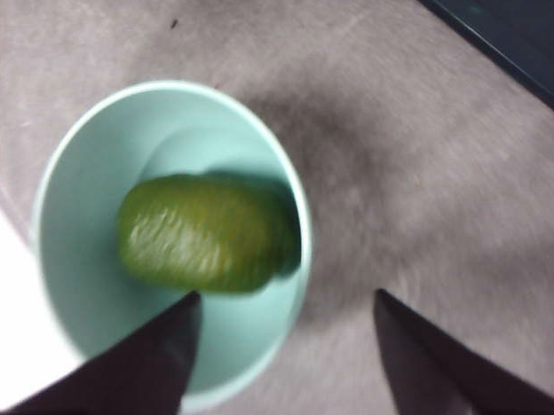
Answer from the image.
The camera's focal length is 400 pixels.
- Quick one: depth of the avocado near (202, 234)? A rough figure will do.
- Looks like 15 centimetres.
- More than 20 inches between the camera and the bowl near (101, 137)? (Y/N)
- N.
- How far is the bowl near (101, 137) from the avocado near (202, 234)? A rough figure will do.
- Estimated: 6 centimetres.
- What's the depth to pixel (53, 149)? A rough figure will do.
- Close to 24 centimetres.
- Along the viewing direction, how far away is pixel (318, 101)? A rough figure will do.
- Pixel (318, 101) sits about 19 centimetres away.
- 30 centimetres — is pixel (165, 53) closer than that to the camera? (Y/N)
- Y.
